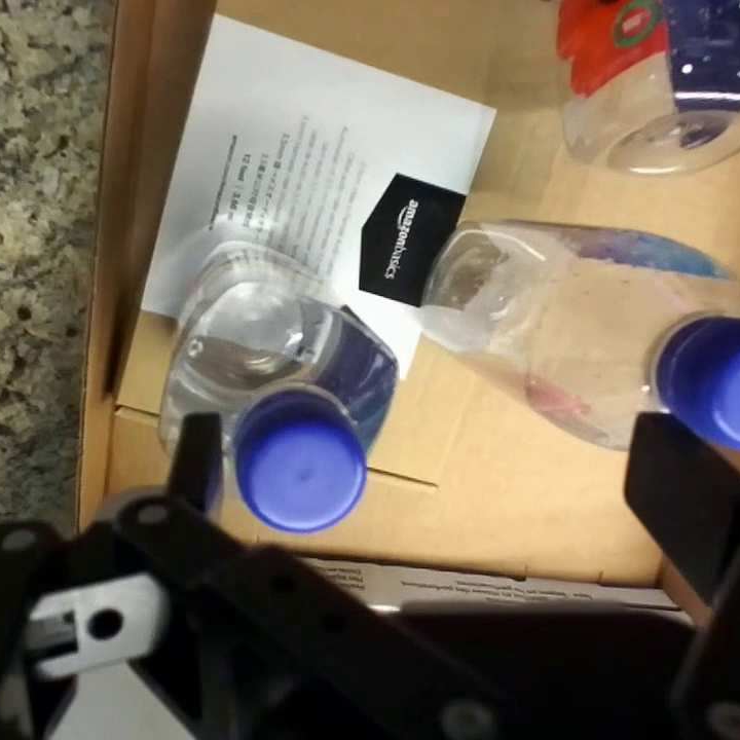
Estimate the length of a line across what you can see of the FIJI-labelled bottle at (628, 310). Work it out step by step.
True size ≈ 6.5 cm
Edge pixels: (596, 443), (648, 234)
Apparent size = √((648 - 596)² + (443 - 234)²) = 215 px
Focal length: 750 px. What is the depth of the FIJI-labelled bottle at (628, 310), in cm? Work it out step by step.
Depth = focal length · true size / apparent size = 750 · 6.5 / 215 = 22.7 cm
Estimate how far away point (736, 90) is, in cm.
24.5
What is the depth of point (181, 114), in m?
0.33
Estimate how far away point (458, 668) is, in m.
0.07
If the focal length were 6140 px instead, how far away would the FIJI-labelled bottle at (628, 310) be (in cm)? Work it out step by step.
Depth = focal length · true size / apparent size = 6140 · 6.5 / 215 = 185.6 cm
